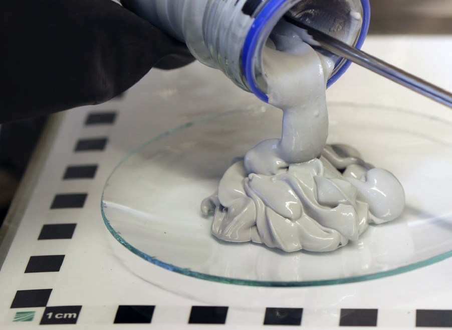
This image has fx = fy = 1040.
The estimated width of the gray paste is 4.6 centimeters.
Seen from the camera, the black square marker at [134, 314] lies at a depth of 27.5 centimeters.
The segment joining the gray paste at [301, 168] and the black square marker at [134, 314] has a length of 6.1 centimeters.
